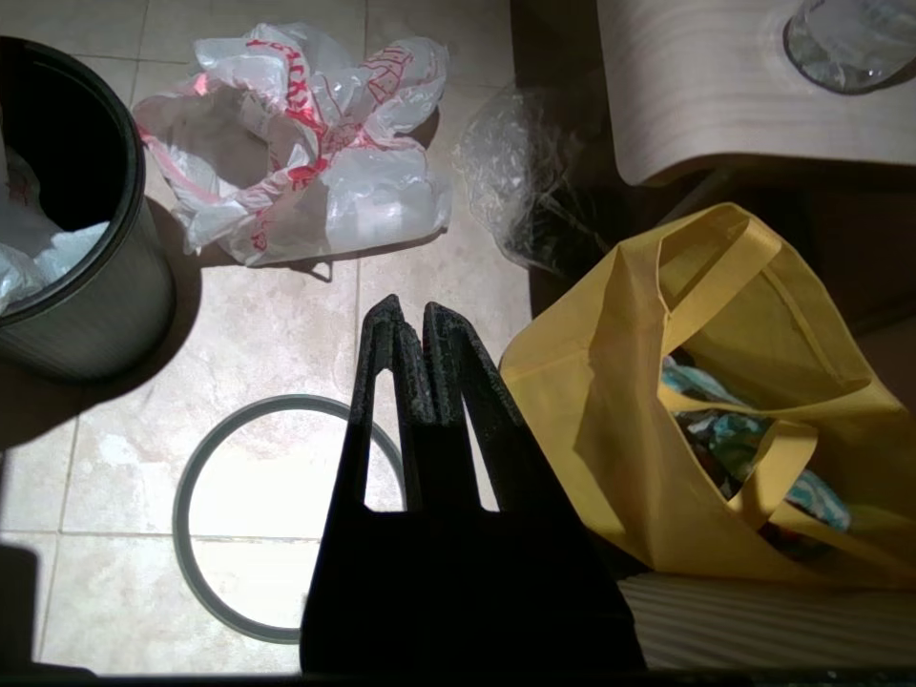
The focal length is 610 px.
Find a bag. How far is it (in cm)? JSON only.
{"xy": [706, 289], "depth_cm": 44.4}
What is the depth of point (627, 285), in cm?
48.1
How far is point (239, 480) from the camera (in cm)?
66.6
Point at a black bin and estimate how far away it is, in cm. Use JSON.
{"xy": [78, 330], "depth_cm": 52.8}
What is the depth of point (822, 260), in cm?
74.6
